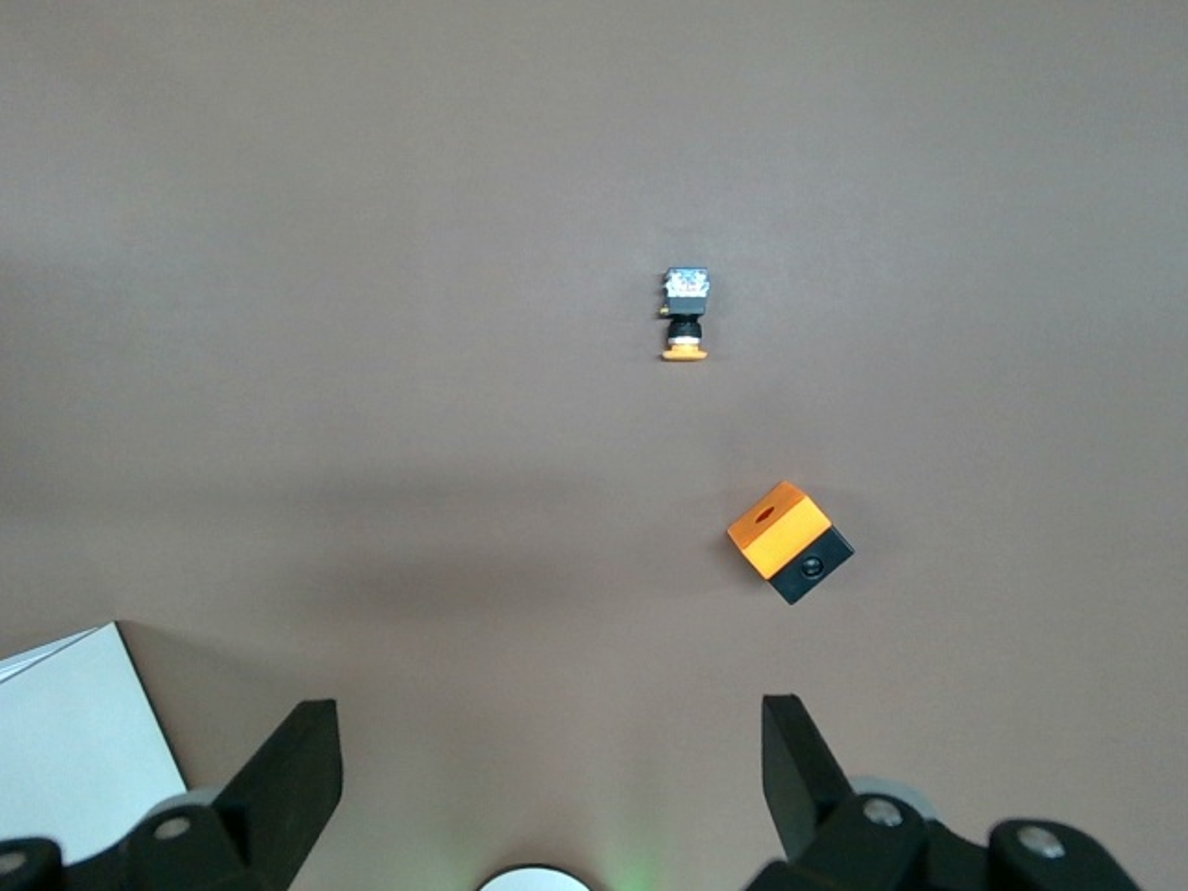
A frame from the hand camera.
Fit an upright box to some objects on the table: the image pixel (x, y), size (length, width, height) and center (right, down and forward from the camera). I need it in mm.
1. orange and black block: [786, 535], [75, 71, 76], [166, 79, 629] mm

